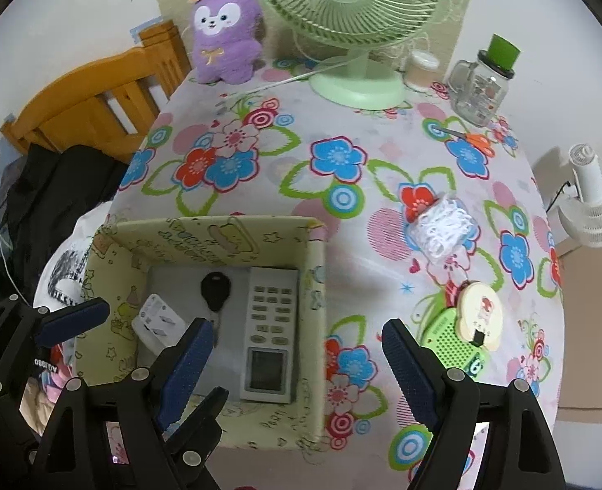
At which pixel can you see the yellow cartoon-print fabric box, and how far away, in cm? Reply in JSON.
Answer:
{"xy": [217, 230], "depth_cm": 17.9}

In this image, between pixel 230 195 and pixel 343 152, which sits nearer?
pixel 230 195

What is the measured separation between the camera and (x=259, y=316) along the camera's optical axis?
213mm

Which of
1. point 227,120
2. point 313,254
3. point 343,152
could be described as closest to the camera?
point 313,254

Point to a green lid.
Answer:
(503, 52)

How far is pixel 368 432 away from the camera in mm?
193

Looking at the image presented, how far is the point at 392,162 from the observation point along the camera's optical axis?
0.313m

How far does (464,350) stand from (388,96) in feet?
1.264

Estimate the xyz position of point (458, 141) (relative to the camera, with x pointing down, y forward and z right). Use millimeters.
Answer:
(-172, 336, 259)

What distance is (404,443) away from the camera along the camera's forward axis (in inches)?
7.30

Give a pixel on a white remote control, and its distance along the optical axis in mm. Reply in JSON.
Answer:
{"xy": [270, 327], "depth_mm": 209}

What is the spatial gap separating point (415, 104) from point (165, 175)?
42.3cm

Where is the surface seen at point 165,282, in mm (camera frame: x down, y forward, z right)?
(40, 245, -146)

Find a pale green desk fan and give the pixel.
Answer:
(353, 34)

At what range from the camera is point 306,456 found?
185 mm

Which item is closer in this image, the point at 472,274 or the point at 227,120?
the point at 472,274

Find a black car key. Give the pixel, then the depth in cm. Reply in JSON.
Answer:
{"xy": [215, 290], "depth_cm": 24.1}

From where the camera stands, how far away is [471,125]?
0.356 metres

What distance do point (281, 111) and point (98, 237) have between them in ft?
1.007

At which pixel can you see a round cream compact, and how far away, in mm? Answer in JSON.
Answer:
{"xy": [480, 315], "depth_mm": 219}

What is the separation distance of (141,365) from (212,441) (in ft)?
0.640

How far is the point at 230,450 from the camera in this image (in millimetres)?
186

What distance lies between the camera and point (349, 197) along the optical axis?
0.956ft
